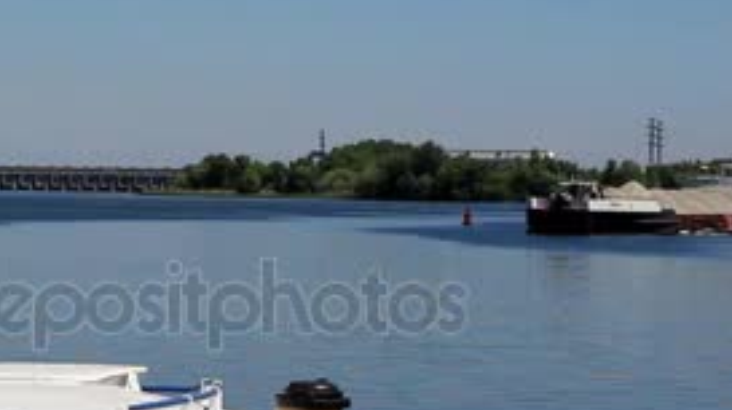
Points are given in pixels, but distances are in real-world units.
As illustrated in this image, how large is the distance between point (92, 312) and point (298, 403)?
51088 millimetres

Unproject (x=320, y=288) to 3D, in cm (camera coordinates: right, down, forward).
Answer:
(-178, 324, 7852)

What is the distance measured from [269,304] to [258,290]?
11.1 meters

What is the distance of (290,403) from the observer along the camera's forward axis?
7402 mm

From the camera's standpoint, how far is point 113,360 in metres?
40.9

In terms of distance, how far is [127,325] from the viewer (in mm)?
50157

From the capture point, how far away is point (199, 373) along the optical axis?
126ft

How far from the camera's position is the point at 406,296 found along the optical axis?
73762 mm

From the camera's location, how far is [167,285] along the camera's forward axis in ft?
258

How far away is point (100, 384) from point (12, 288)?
58942mm

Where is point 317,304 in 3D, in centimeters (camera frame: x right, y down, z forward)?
(-159, 326, 6617)

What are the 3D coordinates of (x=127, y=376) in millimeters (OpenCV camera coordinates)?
(-1338, 964, 11241)

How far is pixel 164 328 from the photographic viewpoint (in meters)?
50.4

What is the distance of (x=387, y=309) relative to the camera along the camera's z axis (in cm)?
6448

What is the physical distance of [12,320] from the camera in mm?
50819
